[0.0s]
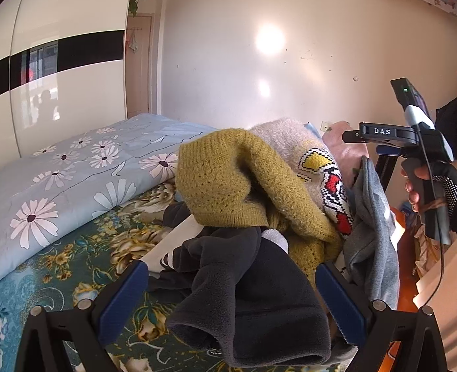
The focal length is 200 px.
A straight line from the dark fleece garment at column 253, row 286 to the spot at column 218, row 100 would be 229.2 centimetres long.
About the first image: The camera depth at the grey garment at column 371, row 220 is 18.4 centimetres.
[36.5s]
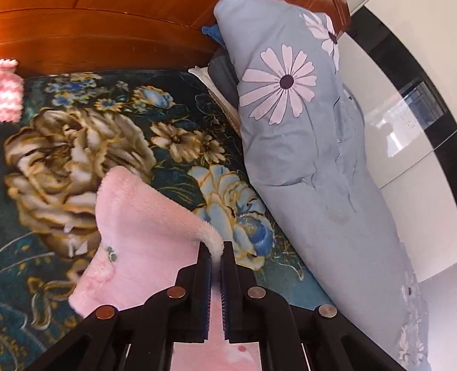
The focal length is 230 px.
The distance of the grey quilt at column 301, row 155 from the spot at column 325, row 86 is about 16.6 centimetres.
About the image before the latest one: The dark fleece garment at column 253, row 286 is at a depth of 19.3 centimetres.
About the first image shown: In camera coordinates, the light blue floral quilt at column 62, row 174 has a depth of 57.5 centimetres.
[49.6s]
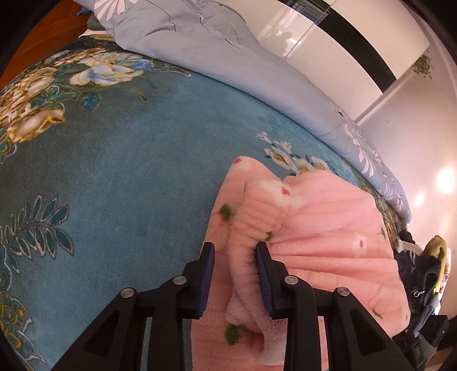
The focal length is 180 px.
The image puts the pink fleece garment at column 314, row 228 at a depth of 13.0 centimetres.
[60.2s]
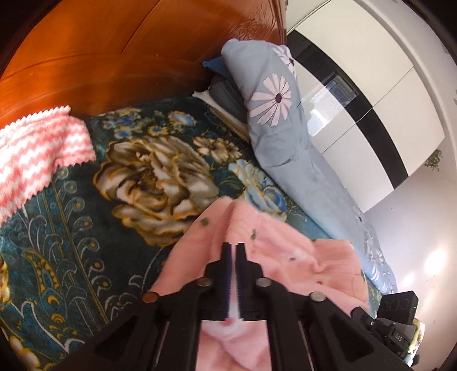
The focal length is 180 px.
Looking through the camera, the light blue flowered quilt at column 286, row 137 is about 44.7 centimetres away.
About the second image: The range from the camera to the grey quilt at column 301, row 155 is 41.9 centimetres.
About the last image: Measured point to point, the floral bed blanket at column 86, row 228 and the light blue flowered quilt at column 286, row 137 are 48.2 centimetres apart.
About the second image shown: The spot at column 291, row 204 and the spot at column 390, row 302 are 54.0 centimetres apart.
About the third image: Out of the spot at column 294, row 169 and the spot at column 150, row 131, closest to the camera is the spot at column 150, row 131.
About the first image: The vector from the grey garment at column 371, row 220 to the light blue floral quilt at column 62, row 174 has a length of 88.9 centimetres.
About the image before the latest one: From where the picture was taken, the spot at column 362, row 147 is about 59.2 centimetres away.
